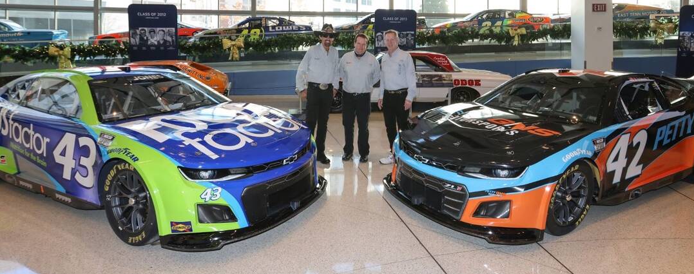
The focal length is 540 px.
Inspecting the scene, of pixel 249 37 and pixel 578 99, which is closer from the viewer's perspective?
pixel 578 99

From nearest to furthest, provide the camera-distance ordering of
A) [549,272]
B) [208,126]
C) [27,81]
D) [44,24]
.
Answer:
[549,272] → [208,126] → [27,81] → [44,24]

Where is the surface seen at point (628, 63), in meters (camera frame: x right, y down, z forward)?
(7.56, -1.97, 14.65)

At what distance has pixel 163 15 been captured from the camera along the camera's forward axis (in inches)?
444

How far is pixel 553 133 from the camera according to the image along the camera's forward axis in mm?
4014

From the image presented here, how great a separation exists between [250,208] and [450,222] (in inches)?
53.7

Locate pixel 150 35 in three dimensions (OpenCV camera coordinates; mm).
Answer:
(-4086, -2103, 11303)

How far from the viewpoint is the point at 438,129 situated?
446 centimetres

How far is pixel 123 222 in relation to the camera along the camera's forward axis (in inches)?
149

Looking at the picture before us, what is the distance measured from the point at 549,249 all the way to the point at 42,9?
70.3 ft

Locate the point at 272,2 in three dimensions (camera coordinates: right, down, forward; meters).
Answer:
(-2.98, -5.33, 21.66)

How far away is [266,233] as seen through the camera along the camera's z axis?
4.12m

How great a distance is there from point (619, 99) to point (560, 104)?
45 cm

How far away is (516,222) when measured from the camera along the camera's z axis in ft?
11.9

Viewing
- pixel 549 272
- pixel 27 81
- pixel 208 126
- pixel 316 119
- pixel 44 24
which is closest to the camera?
pixel 549 272

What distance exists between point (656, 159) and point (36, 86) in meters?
5.35

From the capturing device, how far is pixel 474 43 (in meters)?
14.4

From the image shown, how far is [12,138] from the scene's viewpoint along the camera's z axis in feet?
15.2

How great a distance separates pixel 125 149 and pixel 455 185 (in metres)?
2.23

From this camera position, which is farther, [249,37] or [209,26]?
[209,26]

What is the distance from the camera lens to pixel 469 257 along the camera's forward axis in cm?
367

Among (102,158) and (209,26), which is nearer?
(102,158)

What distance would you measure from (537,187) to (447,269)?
809mm
